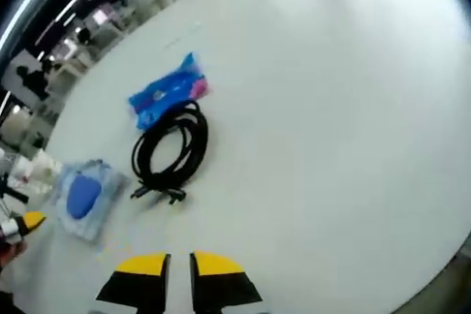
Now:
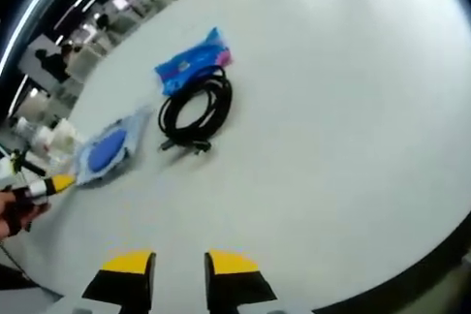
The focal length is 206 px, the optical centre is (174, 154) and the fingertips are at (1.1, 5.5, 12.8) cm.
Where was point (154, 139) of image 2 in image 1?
[128, 183]
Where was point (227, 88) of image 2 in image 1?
[202, 124]
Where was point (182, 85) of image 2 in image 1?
[156, 120]
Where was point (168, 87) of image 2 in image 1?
[142, 119]
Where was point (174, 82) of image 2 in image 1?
[149, 114]
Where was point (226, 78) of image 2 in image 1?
[201, 113]
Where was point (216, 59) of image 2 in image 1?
[191, 90]
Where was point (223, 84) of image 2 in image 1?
[198, 120]
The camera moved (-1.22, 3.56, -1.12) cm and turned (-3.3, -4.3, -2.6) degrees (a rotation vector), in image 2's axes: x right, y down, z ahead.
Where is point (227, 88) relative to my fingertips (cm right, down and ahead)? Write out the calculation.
Same point in image 1: (202, 124)
Lens distortion: too large to triangulate
Estimated depth ~ 21.9 cm
Right of the camera ~ 6.0 cm
Down from the camera ~ -7.4 cm
From the fingertips = (right, down, depth) - fingertips = (6.0, -7.4, 21.9) - (1.1, 5.5, 12.8) = (4.9, -12.9, 9.1) cm
Would the fingertips close on that exact spot? no
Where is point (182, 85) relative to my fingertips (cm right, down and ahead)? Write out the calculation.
Same point in image 1: (156, 120)
Lens distortion: too large to triangulate
Estimated depth ~ 28.9 cm
Right of the camera ~ 1.2 cm
Down from the camera ~ -10.0 cm
From the fingertips = (right, down, depth) - fingertips = (1.2, -10.0, 28.9) - (1.1, 5.5, 12.8) = (0.1, -15.5, 16.1) cm
Would the fingertips close on that exact spot? no
